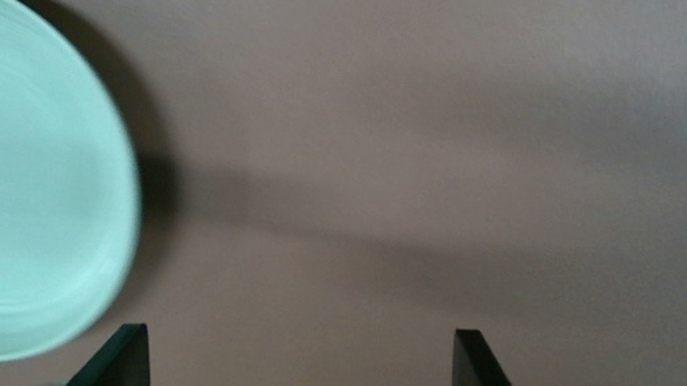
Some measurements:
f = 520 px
| finger alignment to the blue plate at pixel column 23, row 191 | Left 15.5 centimetres, up 3.5 centimetres |
| the blue plate camera distance | 27.2 centimetres |
